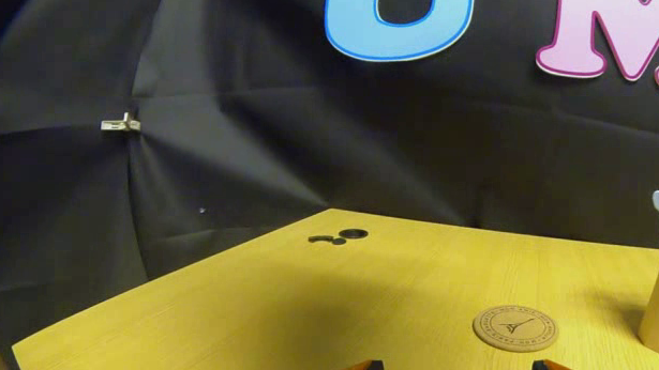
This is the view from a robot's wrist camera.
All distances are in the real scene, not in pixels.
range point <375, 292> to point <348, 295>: 3.5 cm
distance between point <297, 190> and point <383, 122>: 27.4 cm
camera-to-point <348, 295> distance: 40.2 cm
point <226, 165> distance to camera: 78.8 cm
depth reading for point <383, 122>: 65.7 cm
